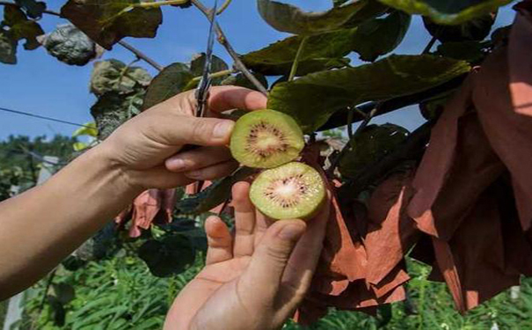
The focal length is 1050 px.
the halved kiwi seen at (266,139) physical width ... 4.8 centimeters.
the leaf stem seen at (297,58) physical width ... 0.4 centimeters.
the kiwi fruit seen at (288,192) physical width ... 5.0 centimeters.
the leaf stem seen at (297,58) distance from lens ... 70.5 centimeters.
